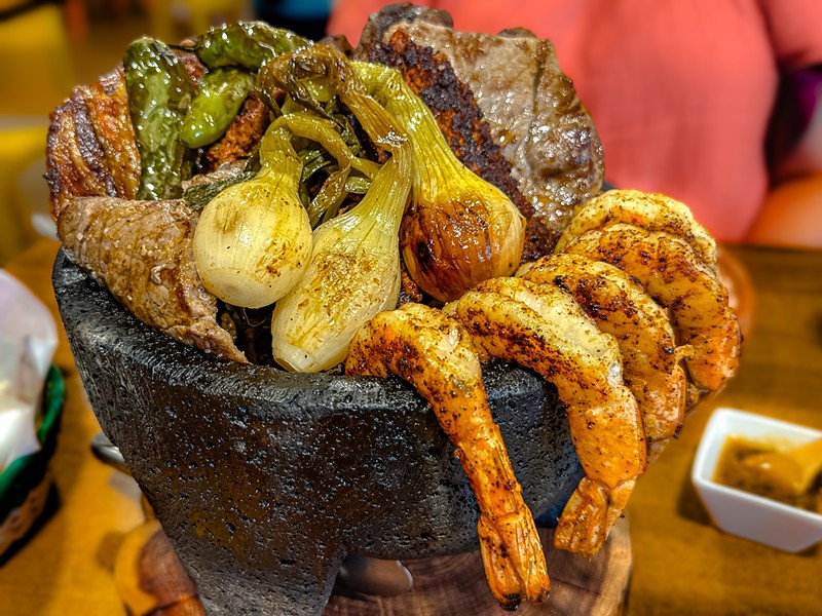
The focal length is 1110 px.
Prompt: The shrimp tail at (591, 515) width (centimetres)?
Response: 1.7 centimetres

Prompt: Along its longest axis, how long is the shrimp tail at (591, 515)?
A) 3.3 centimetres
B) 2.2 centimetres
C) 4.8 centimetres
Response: A

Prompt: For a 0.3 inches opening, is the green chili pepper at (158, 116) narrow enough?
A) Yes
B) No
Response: B

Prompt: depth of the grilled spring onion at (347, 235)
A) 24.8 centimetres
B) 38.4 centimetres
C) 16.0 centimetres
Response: B

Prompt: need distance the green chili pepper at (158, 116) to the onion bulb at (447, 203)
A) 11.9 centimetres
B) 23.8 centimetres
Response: A

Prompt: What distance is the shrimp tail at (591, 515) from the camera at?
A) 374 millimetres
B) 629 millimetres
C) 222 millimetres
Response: A

